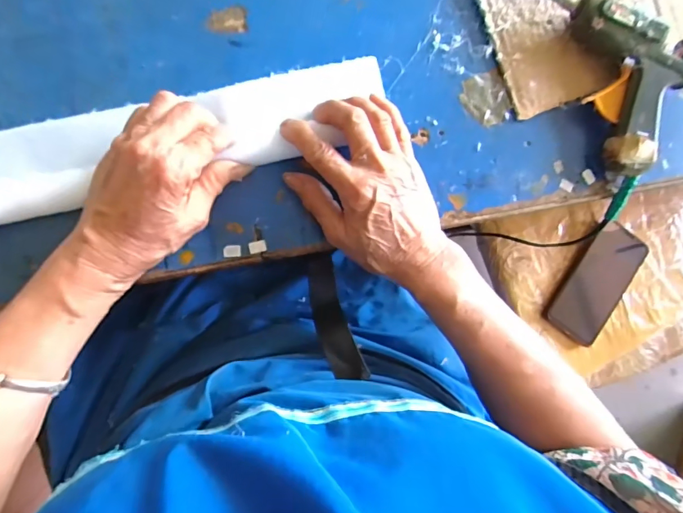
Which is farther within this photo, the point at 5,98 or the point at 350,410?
the point at 5,98

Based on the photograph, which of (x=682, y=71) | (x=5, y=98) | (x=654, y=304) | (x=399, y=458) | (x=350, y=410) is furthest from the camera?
(x=654, y=304)

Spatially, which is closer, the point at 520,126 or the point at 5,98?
the point at 5,98

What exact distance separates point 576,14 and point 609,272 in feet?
1.235

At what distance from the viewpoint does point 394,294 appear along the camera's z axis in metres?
0.389

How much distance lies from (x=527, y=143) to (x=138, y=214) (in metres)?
0.298

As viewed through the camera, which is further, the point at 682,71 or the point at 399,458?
the point at 682,71

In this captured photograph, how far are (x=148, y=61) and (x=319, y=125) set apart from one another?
132 mm

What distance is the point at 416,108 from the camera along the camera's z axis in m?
0.335

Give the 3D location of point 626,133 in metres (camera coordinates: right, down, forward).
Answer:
(0.227, -0.097, 0.338)

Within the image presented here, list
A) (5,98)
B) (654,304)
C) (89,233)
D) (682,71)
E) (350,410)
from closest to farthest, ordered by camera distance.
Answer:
(350,410), (89,233), (5,98), (682,71), (654,304)

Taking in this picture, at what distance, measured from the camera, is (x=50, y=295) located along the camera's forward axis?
0.814ft

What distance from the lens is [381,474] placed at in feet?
0.602

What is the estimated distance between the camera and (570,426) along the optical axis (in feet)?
0.953

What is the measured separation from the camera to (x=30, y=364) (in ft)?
0.790

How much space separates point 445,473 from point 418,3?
330 millimetres

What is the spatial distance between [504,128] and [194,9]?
25.4 cm

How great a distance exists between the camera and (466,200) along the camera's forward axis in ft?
1.121

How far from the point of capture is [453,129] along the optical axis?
34.0cm

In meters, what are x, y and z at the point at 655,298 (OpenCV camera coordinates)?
(0.448, 0.061, 0.598)

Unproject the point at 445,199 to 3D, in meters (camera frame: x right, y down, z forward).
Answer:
(0.083, -0.045, 0.338)

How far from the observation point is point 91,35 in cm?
30.3

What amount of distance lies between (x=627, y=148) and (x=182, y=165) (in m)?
0.332
